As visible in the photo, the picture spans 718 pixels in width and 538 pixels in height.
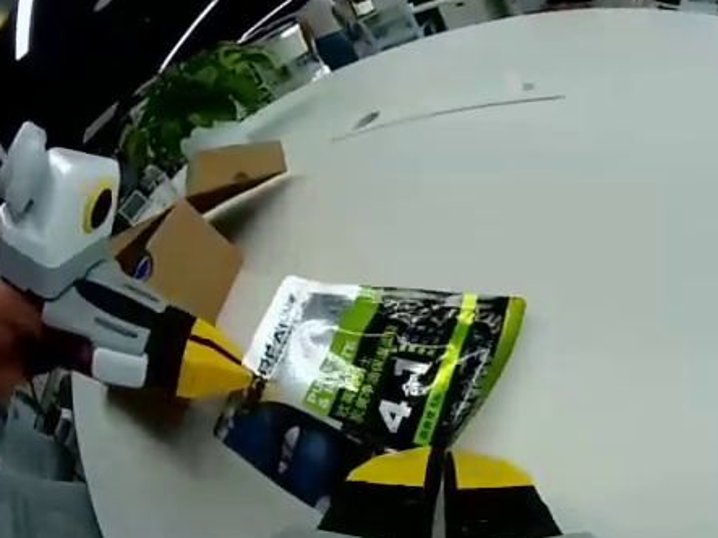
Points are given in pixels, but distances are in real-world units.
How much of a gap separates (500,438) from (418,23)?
3.365 m

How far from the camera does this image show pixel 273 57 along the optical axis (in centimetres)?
70.8

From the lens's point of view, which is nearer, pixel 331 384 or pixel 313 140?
pixel 331 384

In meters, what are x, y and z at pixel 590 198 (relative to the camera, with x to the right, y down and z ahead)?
(0.129, -0.043, 0.160)

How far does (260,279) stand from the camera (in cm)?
29.0

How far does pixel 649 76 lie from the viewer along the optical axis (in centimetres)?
21.2

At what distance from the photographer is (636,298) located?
4.38 inches

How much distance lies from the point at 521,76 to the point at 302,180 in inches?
11.17

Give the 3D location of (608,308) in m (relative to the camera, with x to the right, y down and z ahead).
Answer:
(0.105, 0.016, 0.117)

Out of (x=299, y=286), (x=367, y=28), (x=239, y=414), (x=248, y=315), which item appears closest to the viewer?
(x=239, y=414)

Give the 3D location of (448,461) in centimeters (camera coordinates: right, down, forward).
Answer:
(2.4, 5.8, 8.9)

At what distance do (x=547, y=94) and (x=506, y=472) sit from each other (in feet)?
1.073

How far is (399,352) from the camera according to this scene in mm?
152

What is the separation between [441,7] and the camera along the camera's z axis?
7.433ft

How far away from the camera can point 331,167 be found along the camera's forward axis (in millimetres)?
375

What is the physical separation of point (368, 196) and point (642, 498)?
10.63 inches

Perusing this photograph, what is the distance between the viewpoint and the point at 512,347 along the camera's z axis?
132 mm

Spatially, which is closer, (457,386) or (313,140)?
(457,386)

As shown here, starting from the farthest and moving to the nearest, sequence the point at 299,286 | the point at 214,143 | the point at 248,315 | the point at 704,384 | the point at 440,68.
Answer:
1. the point at 214,143
2. the point at 440,68
3. the point at 248,315
4. the point at 299,286
5. the point at 704,384

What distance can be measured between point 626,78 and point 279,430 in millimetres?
417

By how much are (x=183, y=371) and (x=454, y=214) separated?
184mm

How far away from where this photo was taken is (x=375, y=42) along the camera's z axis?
9.011 feet

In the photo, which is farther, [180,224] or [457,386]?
[180,224]
